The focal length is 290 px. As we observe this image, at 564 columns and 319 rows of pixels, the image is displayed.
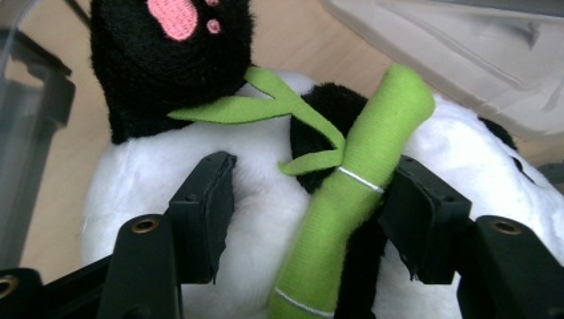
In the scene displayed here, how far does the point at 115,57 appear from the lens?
0.282ft

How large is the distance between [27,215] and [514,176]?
26.9 centimetres

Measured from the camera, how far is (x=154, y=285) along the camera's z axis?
1.90 inches

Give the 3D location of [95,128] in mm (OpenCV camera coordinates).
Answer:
(-135, -23, 207)

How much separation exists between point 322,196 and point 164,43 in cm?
6.5

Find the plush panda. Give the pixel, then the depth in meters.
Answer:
[266,200], 0.095 meters

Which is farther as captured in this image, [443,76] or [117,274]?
[443,76]

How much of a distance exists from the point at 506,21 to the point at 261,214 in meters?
0.307

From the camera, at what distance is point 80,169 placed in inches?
7.86

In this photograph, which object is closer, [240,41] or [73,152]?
[240,41]

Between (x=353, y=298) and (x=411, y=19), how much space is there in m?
0.246

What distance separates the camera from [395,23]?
0.250m

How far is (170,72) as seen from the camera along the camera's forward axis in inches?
3.43

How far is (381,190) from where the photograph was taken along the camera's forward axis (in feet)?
0.265

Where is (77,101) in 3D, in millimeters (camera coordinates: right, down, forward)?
(-150, -43, 210)

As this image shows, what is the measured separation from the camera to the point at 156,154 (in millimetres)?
105

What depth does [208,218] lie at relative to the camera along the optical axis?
0.224 ft
